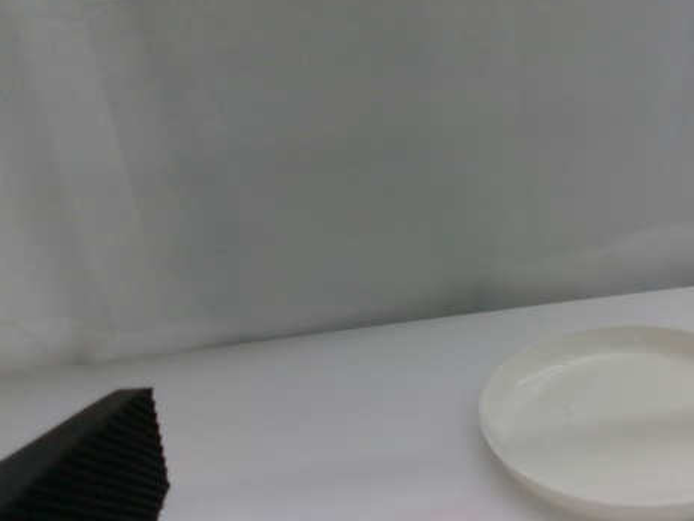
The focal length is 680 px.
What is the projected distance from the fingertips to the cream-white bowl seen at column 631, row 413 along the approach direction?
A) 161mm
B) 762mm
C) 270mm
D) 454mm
C) 270mm
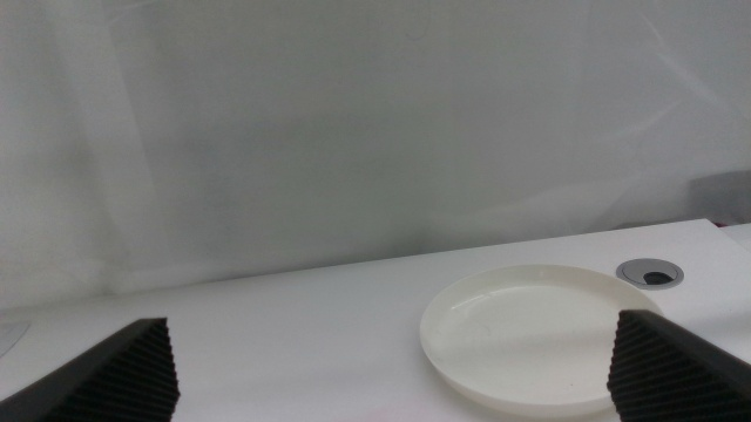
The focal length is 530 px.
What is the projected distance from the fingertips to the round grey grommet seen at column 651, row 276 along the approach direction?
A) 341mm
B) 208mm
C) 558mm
A) 341mm
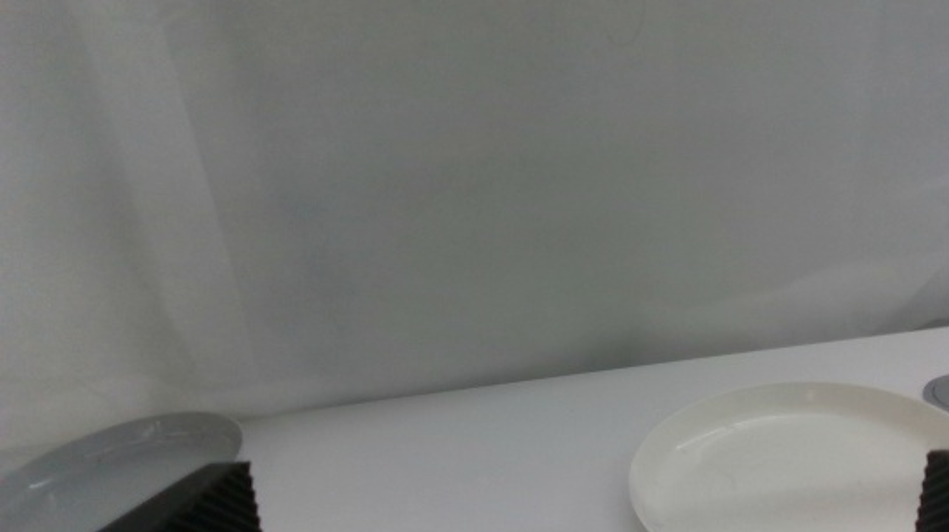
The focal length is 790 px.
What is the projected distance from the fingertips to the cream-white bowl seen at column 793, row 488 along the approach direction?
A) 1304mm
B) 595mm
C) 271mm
C) 271mm
